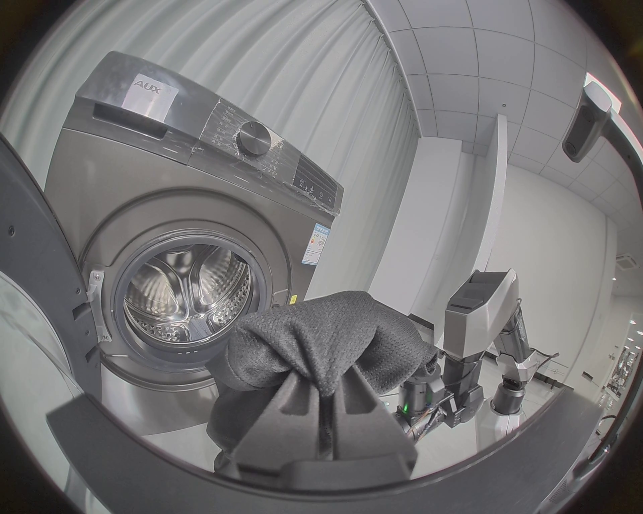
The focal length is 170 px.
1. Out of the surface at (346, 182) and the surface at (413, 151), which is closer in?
The surface at (346, 182).
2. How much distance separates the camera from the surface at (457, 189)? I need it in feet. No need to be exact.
About 7 ft.
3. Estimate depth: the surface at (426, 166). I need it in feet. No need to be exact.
About 8 ft.
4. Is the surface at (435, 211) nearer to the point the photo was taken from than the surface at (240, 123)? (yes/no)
No.
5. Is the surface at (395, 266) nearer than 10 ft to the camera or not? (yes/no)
Yes.
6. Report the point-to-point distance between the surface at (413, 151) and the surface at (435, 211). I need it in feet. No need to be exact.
About 4 ft.
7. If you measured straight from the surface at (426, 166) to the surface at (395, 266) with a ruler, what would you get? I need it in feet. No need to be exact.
About 6 ft.
